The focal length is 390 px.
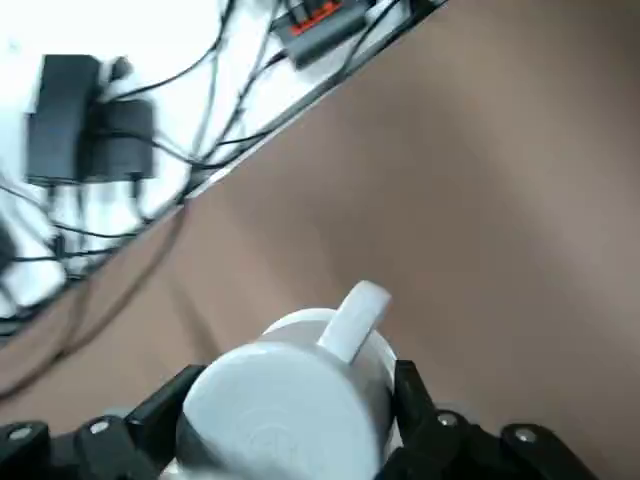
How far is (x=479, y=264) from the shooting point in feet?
1.275

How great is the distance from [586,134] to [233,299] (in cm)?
40.1

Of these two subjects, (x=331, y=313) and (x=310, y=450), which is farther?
(x=331, y=313)

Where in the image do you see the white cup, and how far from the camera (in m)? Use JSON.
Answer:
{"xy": [285, 395], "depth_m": 0.112}

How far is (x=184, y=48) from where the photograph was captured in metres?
0.453

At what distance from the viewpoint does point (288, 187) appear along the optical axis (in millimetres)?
423

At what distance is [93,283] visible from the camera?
445 mm

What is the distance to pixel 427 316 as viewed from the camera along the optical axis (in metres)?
0.391

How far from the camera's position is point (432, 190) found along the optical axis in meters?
0.401

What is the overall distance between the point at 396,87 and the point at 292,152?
5.19 inches

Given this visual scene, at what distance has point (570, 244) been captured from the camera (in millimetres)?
378

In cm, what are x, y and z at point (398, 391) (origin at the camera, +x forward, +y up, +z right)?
(13.5, -5.1, 2.7)

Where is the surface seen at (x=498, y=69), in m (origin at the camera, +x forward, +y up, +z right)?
(0.403, 0.185, 0.185)

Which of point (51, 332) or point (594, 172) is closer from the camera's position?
point (594, 172)

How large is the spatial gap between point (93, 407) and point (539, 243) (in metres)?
0.509

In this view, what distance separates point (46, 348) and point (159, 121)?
294 mm

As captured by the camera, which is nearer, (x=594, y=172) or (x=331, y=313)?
(x=331, y=313)

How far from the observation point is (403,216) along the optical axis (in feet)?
1.323
